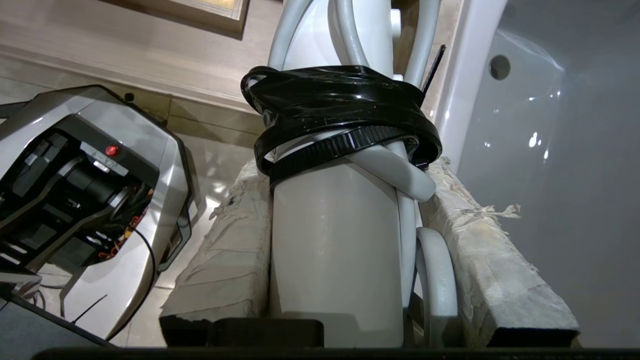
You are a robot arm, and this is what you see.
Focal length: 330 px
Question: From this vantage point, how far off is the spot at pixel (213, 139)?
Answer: about 109.8cm

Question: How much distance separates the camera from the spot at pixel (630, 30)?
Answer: about 79.2cm

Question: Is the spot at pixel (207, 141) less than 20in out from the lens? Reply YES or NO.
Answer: NO

